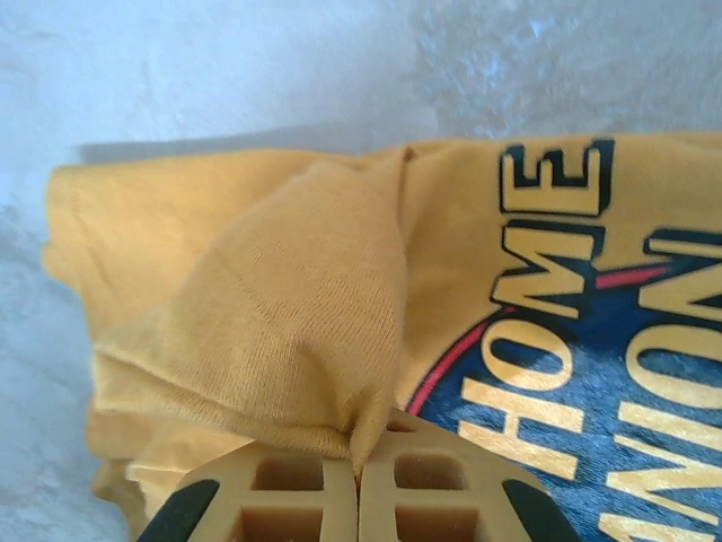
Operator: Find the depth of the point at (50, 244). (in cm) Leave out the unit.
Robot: 21.7
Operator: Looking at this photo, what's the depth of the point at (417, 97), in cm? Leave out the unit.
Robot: 14.1
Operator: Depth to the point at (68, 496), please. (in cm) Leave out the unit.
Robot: 30.1
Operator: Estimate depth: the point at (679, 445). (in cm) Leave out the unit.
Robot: 10.0
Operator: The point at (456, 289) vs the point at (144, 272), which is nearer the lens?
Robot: point at (456, 289)
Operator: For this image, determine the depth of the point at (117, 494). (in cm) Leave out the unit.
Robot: 24.1
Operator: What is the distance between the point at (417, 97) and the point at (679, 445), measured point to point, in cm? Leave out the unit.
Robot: 11.6
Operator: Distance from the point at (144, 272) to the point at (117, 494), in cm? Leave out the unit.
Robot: 13.6
